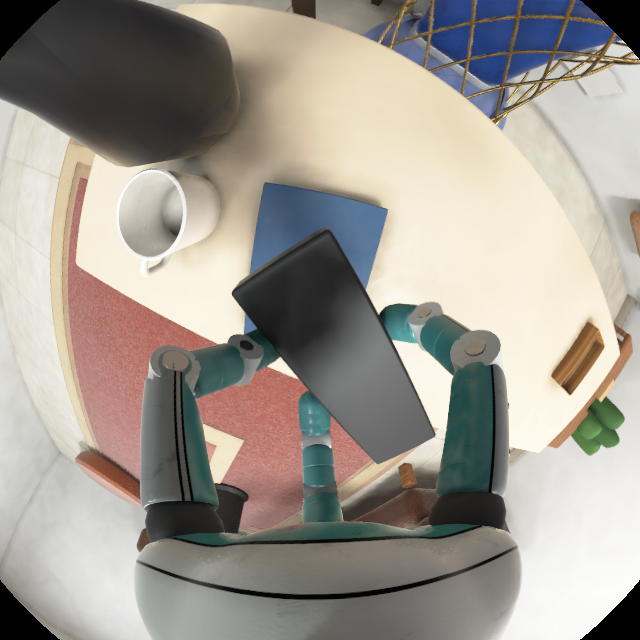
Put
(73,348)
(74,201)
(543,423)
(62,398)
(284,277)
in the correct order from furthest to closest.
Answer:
(62,398) > (73,348) > (74,201) > (543,423) > (284,277)

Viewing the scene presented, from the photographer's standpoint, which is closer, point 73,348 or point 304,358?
point 304,358

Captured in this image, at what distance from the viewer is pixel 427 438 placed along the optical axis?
0.15 m

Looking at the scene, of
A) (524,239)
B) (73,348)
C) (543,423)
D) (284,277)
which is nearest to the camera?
(284,277)

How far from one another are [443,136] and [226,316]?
411 millimetres

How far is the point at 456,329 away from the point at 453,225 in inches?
11.56

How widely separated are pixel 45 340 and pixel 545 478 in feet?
13.72

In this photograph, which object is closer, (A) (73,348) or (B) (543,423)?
(B) (543,423)

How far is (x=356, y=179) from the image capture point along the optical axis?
277mm

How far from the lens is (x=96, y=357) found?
108.4 centimetres

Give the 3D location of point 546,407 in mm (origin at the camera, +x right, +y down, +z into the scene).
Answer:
(684, 264, 495)

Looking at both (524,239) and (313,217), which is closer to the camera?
(313,217)

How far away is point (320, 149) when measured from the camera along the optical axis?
0.852ft

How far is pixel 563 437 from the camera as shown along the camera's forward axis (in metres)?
0.85

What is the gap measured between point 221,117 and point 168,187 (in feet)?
0.42

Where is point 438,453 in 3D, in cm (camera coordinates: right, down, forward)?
(86.0, 96.9, 148.2)

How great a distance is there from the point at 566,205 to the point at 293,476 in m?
2.37

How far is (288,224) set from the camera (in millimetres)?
276

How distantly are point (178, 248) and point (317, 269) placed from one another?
0.696 feet

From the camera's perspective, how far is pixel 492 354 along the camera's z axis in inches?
2.43

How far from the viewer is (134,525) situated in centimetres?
208.8

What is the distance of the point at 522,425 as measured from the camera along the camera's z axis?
0.52 m

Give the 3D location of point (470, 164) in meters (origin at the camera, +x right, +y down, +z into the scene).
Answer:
(0.212, -0.219, 0.257)
